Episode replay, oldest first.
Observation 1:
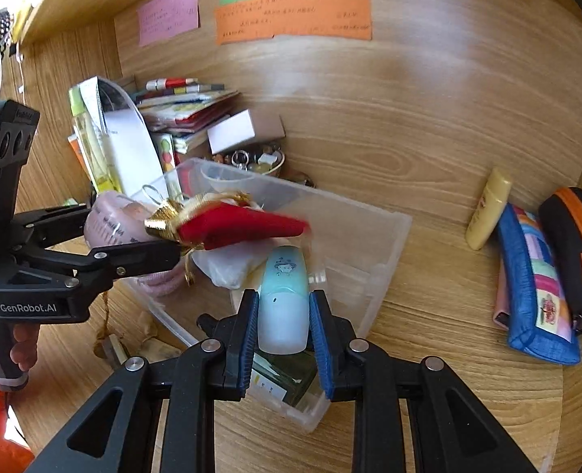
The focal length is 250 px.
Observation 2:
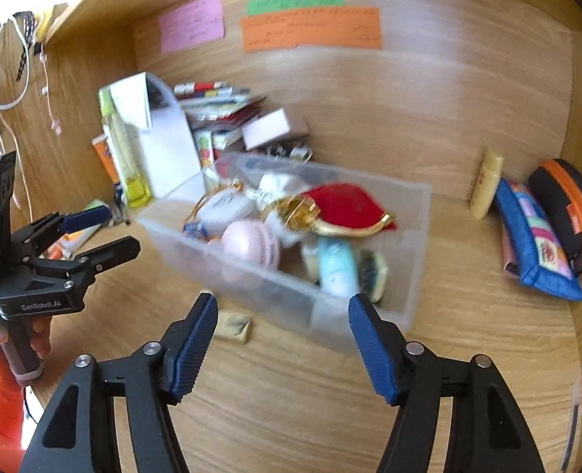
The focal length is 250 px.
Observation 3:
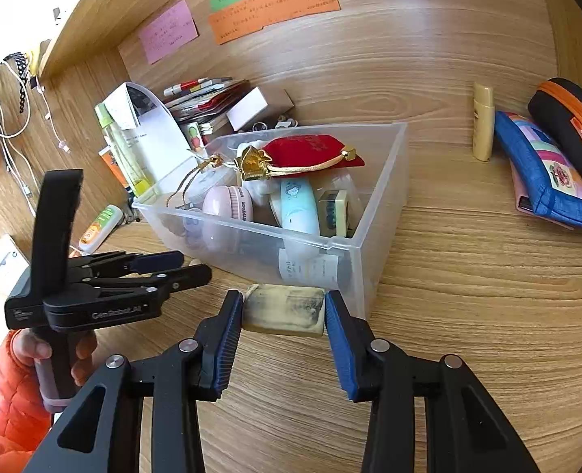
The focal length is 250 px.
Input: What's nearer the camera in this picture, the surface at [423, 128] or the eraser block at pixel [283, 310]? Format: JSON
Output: {"answer": "eraser block at pixel [283, 310]"}
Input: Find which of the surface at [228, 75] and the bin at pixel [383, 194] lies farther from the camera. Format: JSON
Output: {"answer": "surface at [228, 75]"}
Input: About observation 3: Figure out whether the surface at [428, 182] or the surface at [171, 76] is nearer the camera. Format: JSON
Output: {"answer": "surface at [428, 182]"}
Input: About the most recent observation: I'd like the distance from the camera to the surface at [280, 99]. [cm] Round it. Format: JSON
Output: {"answer_cm": 33}
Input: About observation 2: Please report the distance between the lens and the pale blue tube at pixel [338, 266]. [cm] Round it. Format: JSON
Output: {"answer_cm": 17}
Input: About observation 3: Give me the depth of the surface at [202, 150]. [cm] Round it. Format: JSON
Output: {"answer_cm": 31}
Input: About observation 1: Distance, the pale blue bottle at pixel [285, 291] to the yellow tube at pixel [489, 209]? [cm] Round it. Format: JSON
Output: {"answer_cm": 25}
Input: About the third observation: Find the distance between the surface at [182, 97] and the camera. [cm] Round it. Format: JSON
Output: {"answer_cm": 34}
